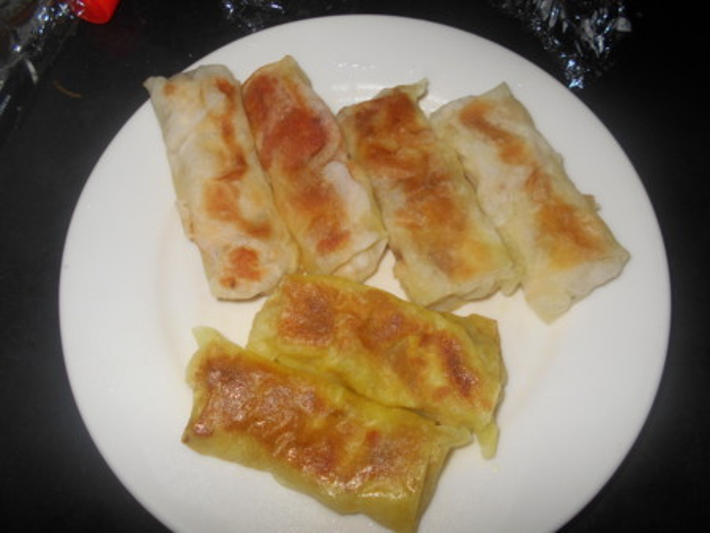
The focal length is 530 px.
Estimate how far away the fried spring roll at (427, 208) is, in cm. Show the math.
Endpoints: (378, 94), (470, 301)
Physical span ≈ 10.7 cm
Span in pixels = √((470 - 378)² + (301 - 94)²) = 227 px
Depth = focal length · physical span / span in pixels = 530 · 10.7 / 227 = 25.0 cm
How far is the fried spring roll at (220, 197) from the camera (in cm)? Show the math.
Endpoints: (182, 73), (260, 296)
Physical span ≈ 11.0 cm
Span in pixels = √((260 - 182)² + (296 - 73)²) = 236 px
Depth = focal length · physical span / span in pixels = 530 · 11.0 / 236 = 24.7 cm
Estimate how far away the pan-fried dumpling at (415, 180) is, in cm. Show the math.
Endpoints: (378, 94), (470, 301)
Physical span ≈ 10.7 cm
Span in pixels = √((470 - 378)² + (301 - 94)²) = 227 px
Depth = focal length · physical span / span in pixels = 530 · 10.7 / 227 = 25.0 cm
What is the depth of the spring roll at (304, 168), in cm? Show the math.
Endpoints: (266, 64), (361, 281)
Physical span ≈ 11.2 cm
Span in pixels = √((361 - 266)² + (281 - 64)²) = 237 px
Depth = focal length · physical span / span in pixels = 530 · 11.2 / 237 = 25.0 cm
